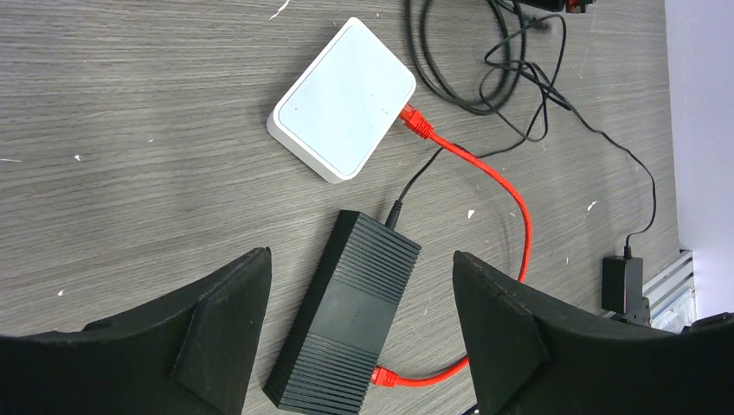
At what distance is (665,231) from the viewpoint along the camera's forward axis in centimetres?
62.4

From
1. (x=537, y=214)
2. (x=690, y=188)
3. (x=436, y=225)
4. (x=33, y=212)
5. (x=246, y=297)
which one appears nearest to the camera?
(x=246, y=297)

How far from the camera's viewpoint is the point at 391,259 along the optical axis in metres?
0.28

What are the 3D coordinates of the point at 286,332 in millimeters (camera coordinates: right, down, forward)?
(-57, 87, 265)

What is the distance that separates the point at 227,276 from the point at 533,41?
437 mm

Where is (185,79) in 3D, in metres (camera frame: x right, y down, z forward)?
(-0.111, -0.080, 0.227)

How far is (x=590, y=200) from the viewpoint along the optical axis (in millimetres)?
489

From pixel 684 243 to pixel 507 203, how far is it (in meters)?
0.53

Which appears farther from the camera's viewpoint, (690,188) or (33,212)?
(690,188)

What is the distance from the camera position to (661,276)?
2.024ft

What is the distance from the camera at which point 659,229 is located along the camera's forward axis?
2.010ft

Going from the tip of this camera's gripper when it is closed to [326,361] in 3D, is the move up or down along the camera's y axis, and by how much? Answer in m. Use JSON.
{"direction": "down", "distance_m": 0.086}

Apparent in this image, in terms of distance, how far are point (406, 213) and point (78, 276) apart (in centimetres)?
22.8

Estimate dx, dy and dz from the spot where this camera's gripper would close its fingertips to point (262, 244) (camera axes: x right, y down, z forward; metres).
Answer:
(-0.068, 0.005, 0.105)

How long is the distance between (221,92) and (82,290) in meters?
0.14

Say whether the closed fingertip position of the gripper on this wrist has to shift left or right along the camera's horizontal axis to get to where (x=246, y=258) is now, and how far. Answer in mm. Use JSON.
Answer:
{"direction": "left", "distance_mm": 38}

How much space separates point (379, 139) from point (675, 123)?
656 mm

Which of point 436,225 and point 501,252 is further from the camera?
point 501,252

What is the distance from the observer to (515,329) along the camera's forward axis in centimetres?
8.5

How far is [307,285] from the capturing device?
0.897 ft

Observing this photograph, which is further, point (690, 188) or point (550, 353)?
point (690, 188)

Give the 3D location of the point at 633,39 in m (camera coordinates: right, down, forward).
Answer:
(0.394, -0.253, 0.546)

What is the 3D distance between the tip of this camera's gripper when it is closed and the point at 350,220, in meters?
0.12

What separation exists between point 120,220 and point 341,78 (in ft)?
0.53

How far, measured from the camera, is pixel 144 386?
64 millimetres

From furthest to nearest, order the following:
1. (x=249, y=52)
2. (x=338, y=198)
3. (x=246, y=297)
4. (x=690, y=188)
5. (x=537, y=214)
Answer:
(x=690, y=188) → (x=537, y=214) → (x=338, y=198) → (x=249, y=52) → (x=246, y=297)

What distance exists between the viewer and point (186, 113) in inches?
8.97
